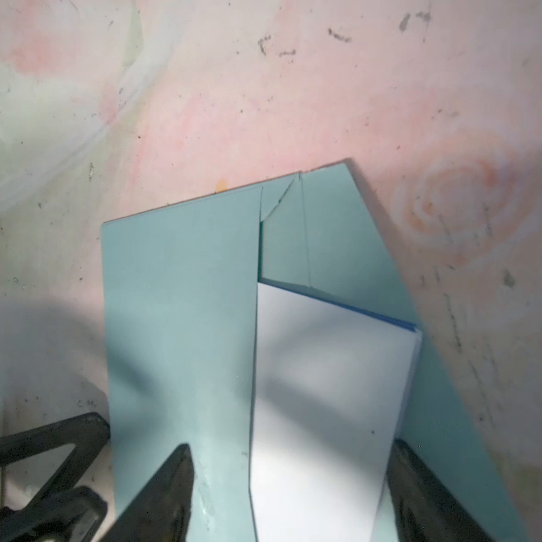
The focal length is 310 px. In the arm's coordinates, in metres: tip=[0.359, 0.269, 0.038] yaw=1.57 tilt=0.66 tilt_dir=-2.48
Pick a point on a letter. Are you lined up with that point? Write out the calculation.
Letter: pixel (329, 399)
Going straight down, the gripper lands at: (306, 433)
Error right in the image ≈ 0.009 m
Error up in the image ≈ 0.013 m
Image right, in the arm's axes = (cos(yaw), sin(yaw)) = (cos(1.57), sin(1.57)) = (0.001, 1.000)
Image up, in the arm's axes = (-sin(yaw), cos(yaw)) = (-1.000, 0.001)
Move = error right × image right + error up × image up = 0.009 × (0.001, 1.000) + 0.013 × (-1.000, 0.001) = (-0.013, 0.009) m
New position = tip + move = (0.359, 0.269) + (-0.013, 0.009) = (0.346, 0.278) m
Distance to move = √((-0.013)² + 0.009²) = 0.016 m
Lined up (within 0.02 m)? 0.016 < 0.02, so yes
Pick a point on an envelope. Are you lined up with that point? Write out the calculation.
Envelope: pixel (183, 329)
Going straight down, the gripper lands at: (306, 433)
Error right in the image ≈ -0.058 m
Error up in the image ≈ 0.033 m
Image right, in the arm's axes = (cos(yaw), sin(yaw)) = (cos(1.57), sin(1.57)) = (0.001, 1.000)
Image up, in the arm's axes = (-sin(yaw), cos(yaw)) = (-1.000, 0.001)
Move = error right × image right + error up × image up = -0.058 × (0.001, 1.000) + 0.033 × (-1.000, 0.001) = (-0.033, -0.058) m
New position = tip + move = (0.359, 0.269) + (-0.033, -0.058) = (0.326, 0.211) m
Distance to move = √((-0.033)² + (-0.058)²) = 0.067 m
Lined up (within 0.02 m)? 0.067 ≥ 0.02, so no
